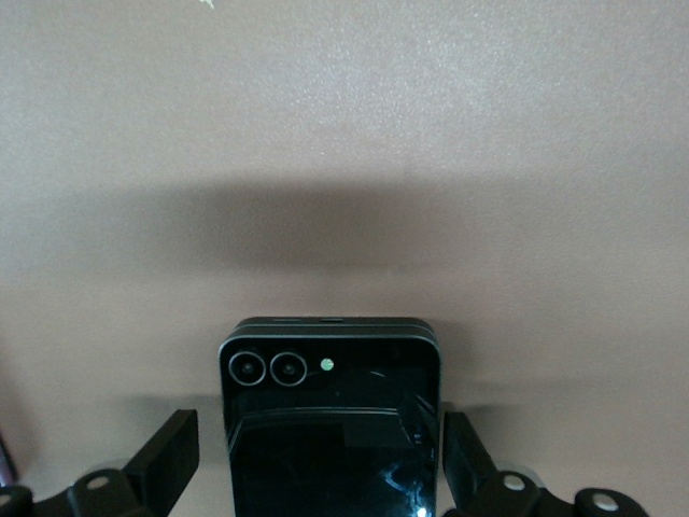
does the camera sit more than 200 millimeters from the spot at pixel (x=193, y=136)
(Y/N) N.
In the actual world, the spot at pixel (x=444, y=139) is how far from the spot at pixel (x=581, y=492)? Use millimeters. 100 millimeters.
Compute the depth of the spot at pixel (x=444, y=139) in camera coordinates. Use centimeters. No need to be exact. 13 centimeters.
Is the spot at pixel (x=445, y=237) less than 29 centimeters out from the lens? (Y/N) Y.
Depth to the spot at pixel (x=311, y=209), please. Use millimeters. 133 millimeters.
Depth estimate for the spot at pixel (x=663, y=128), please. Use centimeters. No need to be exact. 12 centimeters.
